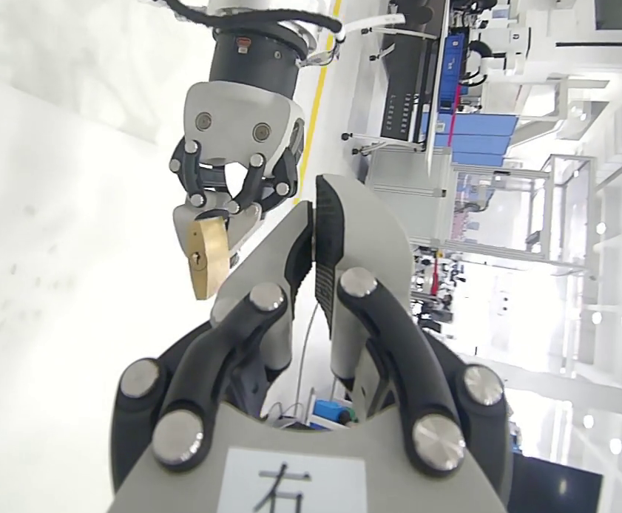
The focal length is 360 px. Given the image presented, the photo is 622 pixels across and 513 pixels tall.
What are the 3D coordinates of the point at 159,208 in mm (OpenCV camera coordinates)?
(-175, -56, 397)

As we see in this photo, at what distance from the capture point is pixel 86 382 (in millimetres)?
357

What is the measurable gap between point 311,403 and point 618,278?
614.7cm

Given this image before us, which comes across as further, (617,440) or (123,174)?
(617,440)

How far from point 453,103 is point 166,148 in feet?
9.690

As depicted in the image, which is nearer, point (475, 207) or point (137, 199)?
point (137, 199)

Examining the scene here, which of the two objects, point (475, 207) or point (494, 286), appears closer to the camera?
point (475, 207)

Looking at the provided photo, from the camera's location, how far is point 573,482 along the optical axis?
161.9 cm

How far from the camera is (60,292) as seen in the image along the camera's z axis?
0.314 metres

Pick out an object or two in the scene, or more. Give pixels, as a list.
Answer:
- brass padlock [208,259]

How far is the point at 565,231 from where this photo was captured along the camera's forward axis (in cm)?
291.4

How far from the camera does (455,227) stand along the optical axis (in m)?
3.246

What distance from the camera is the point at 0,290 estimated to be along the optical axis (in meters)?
0.267

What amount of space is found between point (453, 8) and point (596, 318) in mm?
5924

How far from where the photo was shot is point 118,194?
345 millimetres

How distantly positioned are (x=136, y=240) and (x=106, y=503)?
30.5 cm

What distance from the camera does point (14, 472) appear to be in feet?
1.008

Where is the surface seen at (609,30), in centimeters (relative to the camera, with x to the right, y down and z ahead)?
(494.5, -362.7, 508.2)
